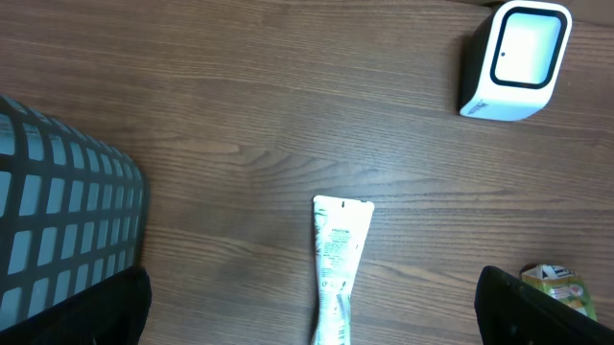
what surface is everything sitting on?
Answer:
brown wood-grain surface
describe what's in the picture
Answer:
A white tube-like item lies on a brown wood-grain surface between two dark gripper fingers, with a dark slotted basket at left, a white boxy object with a pale blue face at upper right and a small greenish packet at lower right.
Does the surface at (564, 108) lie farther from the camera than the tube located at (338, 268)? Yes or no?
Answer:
Yes
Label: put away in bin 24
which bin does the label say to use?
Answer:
bin 24
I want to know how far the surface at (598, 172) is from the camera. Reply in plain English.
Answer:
The surface at (598, 172) has a depth from the camera of 418 mm.
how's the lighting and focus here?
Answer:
evenly lit, reasonably sharp
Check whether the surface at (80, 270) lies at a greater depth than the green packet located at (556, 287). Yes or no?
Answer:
No
